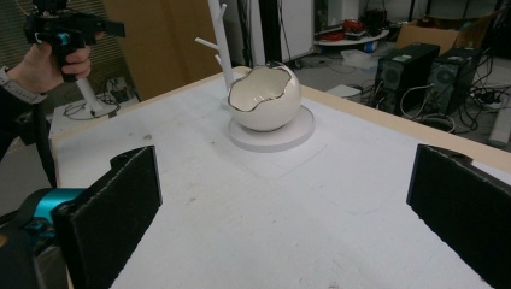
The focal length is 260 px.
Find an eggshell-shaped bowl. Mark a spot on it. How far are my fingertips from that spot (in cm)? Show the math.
Where the fingertips would meet: pixel (275, 164), depth ≈ 11.2 cm
Eggshell-shaped bowl: pixel (263, 105), depth ≈ 41.8 cm
Ahead = object depth - fingertip depth = 41.8 - 11.2 = 30.6 cm
Right of the fingertips ≈ 0.5 cm
Down from the fingertips ≈ -7.2 cm
Total distance = √(ahead² + right² + down²) = √(30.6² + 0.5² + (-7.2)²) = 31.4 cm
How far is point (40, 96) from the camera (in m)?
0.45
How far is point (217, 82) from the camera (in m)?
0.76
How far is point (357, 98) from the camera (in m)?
1.70
